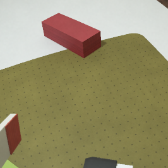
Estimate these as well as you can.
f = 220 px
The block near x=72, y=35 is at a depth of thirty centimetres.
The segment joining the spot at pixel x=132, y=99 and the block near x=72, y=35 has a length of thirteen centimetres.
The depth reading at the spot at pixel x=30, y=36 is thirty-six centimetres.
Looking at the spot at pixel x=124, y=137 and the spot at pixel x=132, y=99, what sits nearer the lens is the spot at pixel x=124, y=137.
